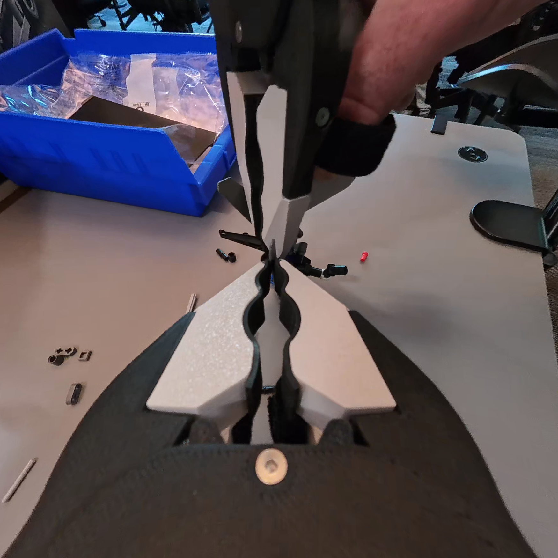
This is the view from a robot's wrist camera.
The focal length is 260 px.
please estimate depth for the spot at pixel column 252, row 475
Answer:
about 4.7 cm
Check whether the distance from the camera to the spot at pixel column 12, row 106 exceeds 66 cm. Answer yes or no.
Answer:
no
If I'm looking through this camera, how far away is the spot at pixel column 199, row 262?
Answer:
about 26.1 cm
How far off is the spot at pixel column 343, row 117 from whoever took this picture?
Answer:
about 10.4 cm
Could you estimate how far the spot at pixel column 279, row 252 is from the camera?
Answer:
about 16.4 cm
Figure out whether the spot at pixel column 454, row 63 or the spot at pixel column 91, row 481 is nearer the camera.
Answer:
the spot at pixel column 91, row 481
